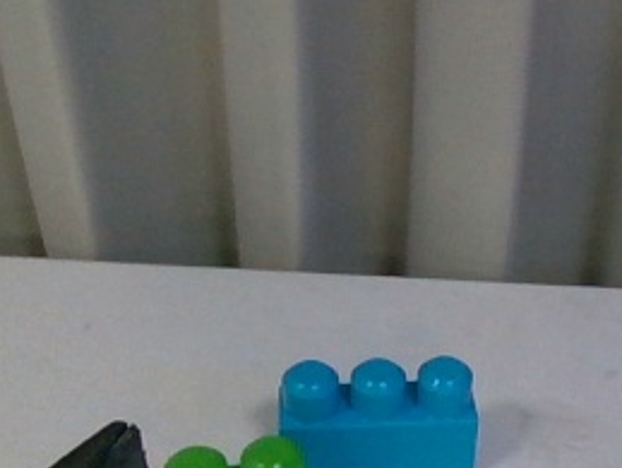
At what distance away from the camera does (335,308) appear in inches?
24.53

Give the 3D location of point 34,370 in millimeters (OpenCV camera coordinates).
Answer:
(-158, 80, 576)

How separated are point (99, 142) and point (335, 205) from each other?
0.547 feet

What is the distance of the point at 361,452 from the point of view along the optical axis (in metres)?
0.464

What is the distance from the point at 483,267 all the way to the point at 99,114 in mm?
284

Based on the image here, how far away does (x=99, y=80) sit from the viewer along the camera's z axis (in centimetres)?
66.8

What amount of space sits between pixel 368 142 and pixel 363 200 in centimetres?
4.6

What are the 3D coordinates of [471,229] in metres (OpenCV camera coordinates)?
(0.113, -0.003, 0.663)

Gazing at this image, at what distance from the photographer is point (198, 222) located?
738 mm

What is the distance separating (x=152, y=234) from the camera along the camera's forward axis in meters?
0.739

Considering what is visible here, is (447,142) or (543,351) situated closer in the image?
(543,351)

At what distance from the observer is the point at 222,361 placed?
0.575 metres

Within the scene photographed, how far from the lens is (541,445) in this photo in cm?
49.7

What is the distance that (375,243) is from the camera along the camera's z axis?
0.725 meters

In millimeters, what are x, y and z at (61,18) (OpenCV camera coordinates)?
(-155, -135, 636)

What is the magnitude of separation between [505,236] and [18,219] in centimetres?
37.0

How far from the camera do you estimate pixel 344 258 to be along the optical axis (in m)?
0.725

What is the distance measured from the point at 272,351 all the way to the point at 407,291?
0.108 metres

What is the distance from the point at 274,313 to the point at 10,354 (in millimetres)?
157
